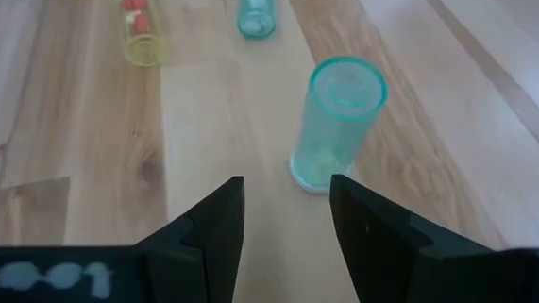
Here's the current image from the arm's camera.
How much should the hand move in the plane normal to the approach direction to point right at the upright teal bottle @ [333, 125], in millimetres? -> 12 millimetres to the right, 27 millimetres up
